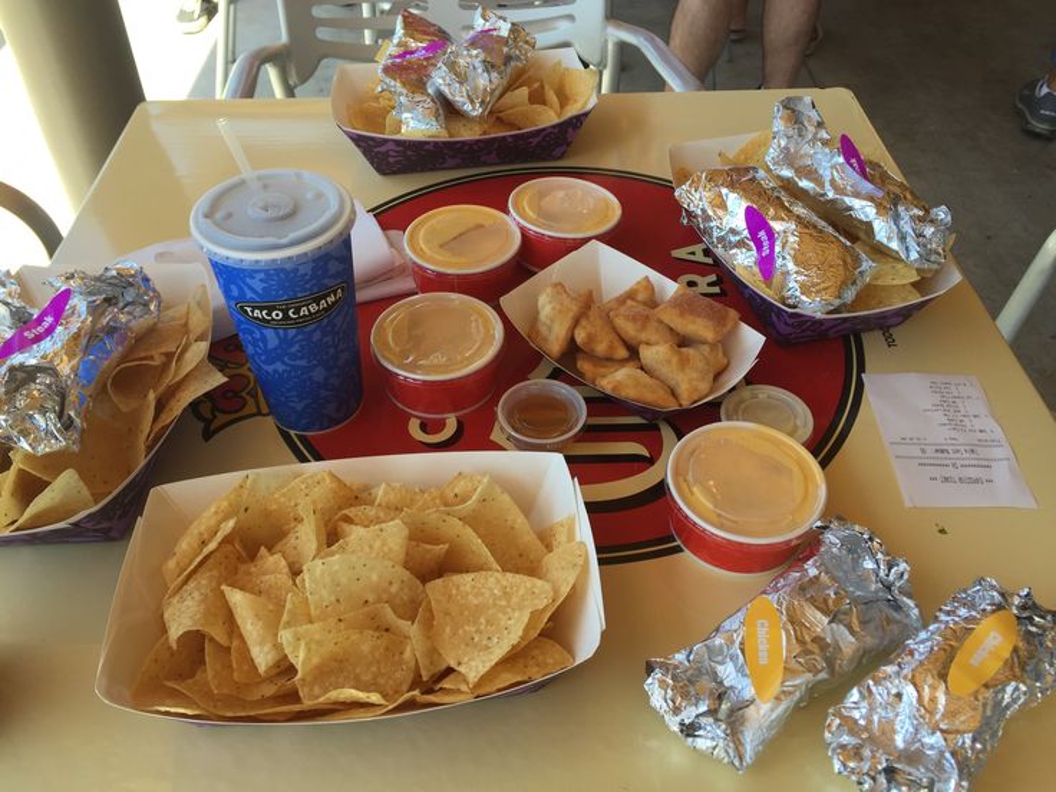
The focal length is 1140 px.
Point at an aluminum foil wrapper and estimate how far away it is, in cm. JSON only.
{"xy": [815, 637], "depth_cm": 53.7}
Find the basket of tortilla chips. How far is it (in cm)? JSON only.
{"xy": [355, 590], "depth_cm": 52.8}
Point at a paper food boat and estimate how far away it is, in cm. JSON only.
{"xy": [190, 498], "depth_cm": 58.4}
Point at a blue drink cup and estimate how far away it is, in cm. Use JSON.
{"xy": [289, 289], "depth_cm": 57.8}
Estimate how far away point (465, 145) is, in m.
0.871
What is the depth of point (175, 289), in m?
0.704
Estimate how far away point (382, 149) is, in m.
0.866
